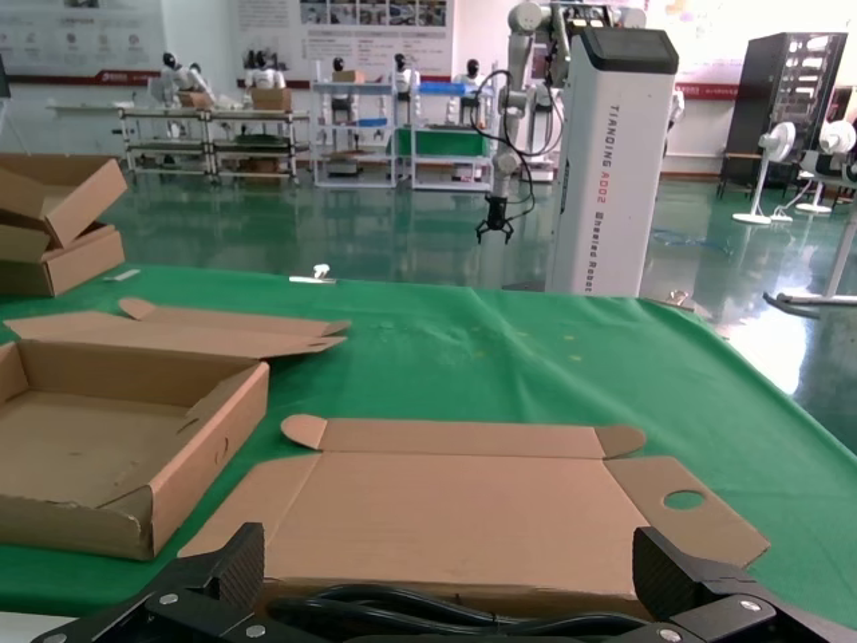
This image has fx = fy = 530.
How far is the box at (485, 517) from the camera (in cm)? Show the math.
True span ≈ 34.1 cm
Endpoints: (219, 509), (751, 526)
Span in pixels = √((751 − 219)² + (526 − 509)²) = 532 px
Depth = focal length × true span ÷ span in pixels = 530 × 34.1 ÷ 532 = 34.0 cm
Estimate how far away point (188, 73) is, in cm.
557.7
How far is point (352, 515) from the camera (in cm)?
32.7
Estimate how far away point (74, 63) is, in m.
5.828
